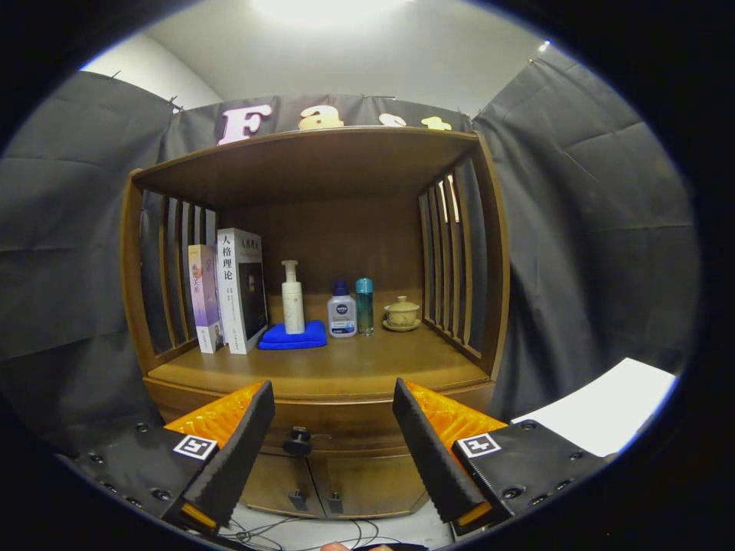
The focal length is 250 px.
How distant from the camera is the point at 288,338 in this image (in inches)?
17.79

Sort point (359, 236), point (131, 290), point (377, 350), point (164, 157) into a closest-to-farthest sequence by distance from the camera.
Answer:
point (131, 290) < point (377, 350) < point (359, 236) < point (164, 157)

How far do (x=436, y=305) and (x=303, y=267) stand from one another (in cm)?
33.7

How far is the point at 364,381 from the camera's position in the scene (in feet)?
1.021

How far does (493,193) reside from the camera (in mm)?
289

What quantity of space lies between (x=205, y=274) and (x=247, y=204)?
0.861 ft

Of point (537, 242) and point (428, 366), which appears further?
point (537, 242)

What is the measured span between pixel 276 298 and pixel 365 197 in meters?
0.374

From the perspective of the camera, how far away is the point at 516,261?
0.926m

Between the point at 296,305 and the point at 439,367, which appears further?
the point at 296,305

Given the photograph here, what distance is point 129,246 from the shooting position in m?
0.247

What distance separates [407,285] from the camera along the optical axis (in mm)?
638

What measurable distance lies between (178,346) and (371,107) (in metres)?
1.463

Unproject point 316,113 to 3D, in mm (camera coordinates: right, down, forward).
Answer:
(-235, -1000, 1052)

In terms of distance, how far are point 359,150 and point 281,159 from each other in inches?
4.89

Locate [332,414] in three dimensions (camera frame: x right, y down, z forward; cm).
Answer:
(-3.7, 19.2, 25.7)

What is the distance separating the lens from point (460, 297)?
0.421m

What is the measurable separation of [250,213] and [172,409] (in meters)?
0.557

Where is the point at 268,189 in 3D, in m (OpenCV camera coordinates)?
(-0.205, -0.214, 0.475)

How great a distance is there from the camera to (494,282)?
306 mm

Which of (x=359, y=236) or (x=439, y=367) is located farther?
(x=359, y=236)

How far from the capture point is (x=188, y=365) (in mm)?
319

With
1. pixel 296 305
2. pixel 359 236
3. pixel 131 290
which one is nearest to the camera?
pixel 131 290
